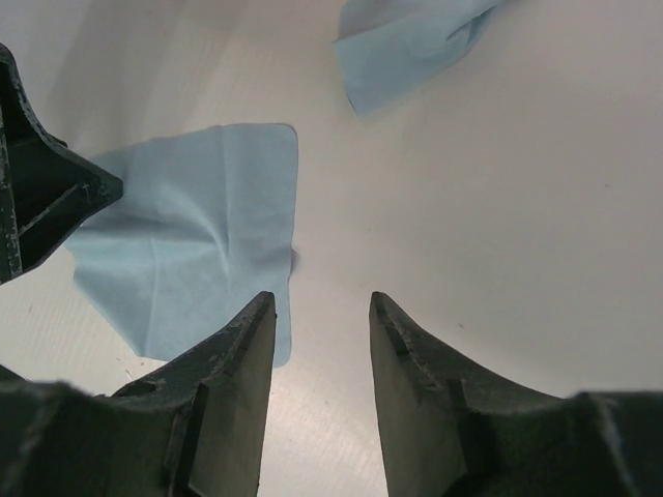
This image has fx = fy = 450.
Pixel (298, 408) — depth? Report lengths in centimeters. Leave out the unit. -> 23.2
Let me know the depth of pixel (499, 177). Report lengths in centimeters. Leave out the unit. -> 21.8
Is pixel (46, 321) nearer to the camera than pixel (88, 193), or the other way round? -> pixel (88, 193)
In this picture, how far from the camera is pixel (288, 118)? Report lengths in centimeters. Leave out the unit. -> 23.9
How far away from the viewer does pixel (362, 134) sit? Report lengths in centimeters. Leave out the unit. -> 23.1
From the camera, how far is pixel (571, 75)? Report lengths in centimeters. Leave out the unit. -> 21.3
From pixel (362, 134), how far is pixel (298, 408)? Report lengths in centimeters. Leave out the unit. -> 14.7
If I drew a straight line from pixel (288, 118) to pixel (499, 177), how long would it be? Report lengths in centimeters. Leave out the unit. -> 11.3
